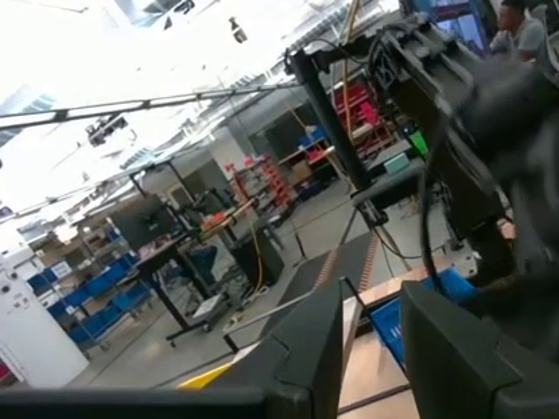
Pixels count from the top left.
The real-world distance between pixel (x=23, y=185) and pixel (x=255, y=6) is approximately 3.1 m.
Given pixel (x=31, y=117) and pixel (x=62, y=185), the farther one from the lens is pixel (x=62, y=185).
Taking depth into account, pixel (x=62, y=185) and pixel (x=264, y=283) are 2.5 m apart.
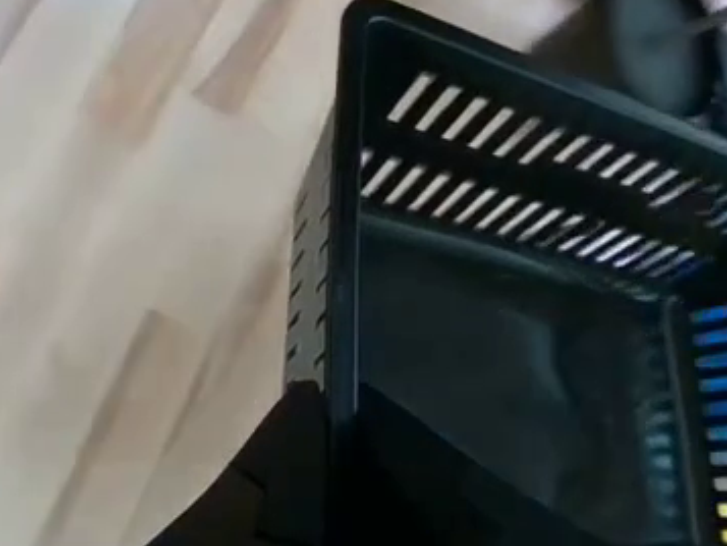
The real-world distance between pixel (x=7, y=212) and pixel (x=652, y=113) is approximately 0.3 m.
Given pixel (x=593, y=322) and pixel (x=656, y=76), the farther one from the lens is pixel (x=656, y=76).
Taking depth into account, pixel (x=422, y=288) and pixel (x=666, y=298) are 0.1 m apart.
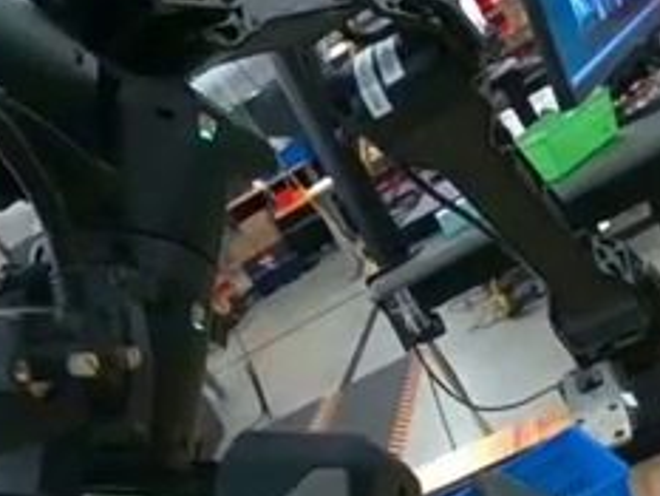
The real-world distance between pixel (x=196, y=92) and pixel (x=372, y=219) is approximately 0.9 m.
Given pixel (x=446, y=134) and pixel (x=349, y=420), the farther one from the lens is pixel (x=349, y=420).
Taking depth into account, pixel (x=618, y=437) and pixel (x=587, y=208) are 0.4 m apart.
